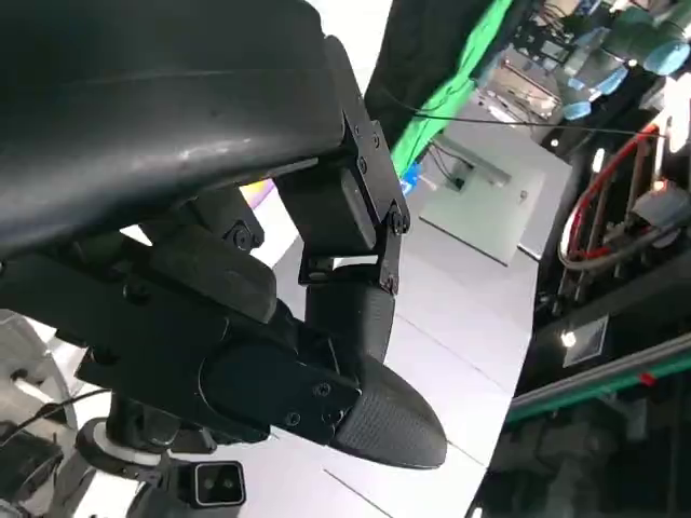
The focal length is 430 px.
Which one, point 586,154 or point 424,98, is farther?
point 586,154

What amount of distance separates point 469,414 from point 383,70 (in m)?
1.597

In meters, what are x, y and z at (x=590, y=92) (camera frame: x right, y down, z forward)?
(0.650, -0.461, 1.146)

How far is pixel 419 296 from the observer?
7.116ft

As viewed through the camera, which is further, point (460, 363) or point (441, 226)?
point (460, 363)

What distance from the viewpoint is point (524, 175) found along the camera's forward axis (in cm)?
158.1

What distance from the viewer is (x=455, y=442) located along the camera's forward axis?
1.831 m

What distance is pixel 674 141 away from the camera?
14.734 feet

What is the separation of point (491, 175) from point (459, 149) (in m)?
0.150

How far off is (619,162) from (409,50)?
5.763 metres

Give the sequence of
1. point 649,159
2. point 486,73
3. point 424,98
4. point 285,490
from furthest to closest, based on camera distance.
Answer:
point 649,159, point 285,490, point 486,73, point 424,98

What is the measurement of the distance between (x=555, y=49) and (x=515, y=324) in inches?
60.14

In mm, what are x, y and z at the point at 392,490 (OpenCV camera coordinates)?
(164, 919, 1682)

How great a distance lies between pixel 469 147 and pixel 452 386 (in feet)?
3.571

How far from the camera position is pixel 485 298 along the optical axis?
225.9cm

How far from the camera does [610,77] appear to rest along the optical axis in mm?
1008

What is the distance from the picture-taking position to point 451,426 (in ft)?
6.109

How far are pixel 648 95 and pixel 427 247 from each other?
15.101ft

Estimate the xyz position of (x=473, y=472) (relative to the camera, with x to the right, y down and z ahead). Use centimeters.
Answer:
(51.5, 89.7, 178.1)

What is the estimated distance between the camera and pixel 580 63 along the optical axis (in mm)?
1005

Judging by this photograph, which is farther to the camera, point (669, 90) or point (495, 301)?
point (669, 90)

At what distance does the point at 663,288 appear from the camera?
11.091ft

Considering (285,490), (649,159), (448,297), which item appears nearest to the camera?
(285,490)
